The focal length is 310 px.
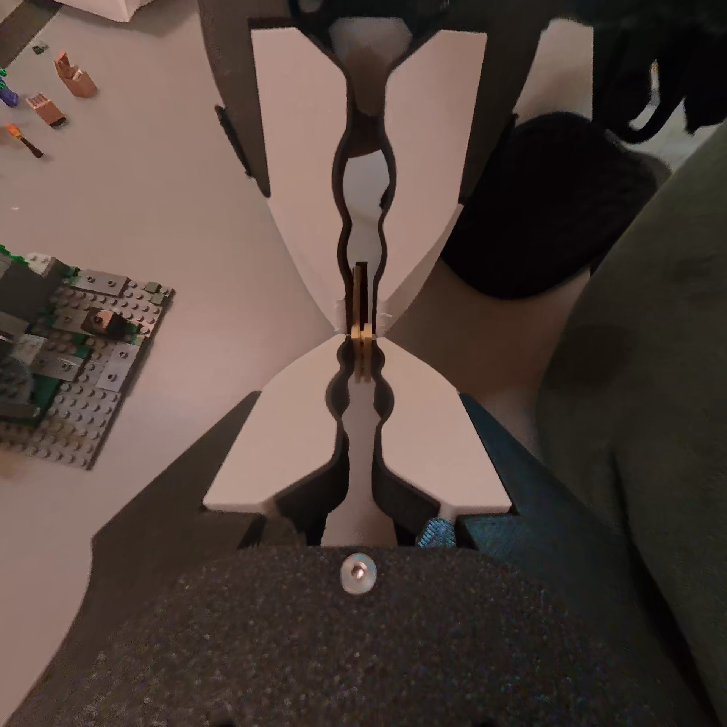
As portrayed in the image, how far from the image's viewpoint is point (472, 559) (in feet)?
0.168

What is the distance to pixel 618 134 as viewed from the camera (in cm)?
80.7

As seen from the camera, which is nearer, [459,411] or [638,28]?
[459,411]

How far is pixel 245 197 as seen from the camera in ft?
0.829

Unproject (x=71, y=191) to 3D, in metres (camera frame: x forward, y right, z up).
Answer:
(0.253, -0.242, 0.143)

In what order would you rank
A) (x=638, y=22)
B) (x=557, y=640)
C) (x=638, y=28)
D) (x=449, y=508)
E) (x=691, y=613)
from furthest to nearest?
1. (x=638, y=28)
2. (x=638, y=22)
3. (x=691, y=613)
4. (x=449, y=508)
5. (x=557, y=640)

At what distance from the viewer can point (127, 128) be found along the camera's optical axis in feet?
0.907

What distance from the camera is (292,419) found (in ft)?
0.274

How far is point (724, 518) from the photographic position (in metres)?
0.108

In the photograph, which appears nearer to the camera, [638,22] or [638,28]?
[638,22]

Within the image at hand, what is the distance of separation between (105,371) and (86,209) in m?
0.150

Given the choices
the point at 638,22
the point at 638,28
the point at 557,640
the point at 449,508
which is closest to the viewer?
the point at 557,640

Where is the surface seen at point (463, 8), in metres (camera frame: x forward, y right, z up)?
(0.081, 0.026, 0.094)

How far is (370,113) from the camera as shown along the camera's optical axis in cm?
12.3

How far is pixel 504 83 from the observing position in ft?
0.283

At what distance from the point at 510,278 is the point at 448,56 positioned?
0.155 metres

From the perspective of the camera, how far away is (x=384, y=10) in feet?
0.297

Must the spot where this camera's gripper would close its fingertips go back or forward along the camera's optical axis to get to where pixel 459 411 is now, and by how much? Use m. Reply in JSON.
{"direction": "back", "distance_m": 0.055}

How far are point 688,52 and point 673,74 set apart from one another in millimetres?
43

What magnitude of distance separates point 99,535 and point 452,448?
8.29 inches

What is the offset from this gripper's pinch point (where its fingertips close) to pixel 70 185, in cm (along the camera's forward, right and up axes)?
(11.2, -24.4, 14.0)

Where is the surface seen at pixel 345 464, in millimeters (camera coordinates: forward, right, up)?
(79, -5, -26)

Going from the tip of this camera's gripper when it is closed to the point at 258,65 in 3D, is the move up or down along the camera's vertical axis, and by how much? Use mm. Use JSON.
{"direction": "up", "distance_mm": 76}

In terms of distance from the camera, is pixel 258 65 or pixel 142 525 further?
pixel 258 65

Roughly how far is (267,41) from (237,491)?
0.119m

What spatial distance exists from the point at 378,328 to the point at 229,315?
5.54 inches

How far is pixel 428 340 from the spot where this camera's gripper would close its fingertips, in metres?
0.085
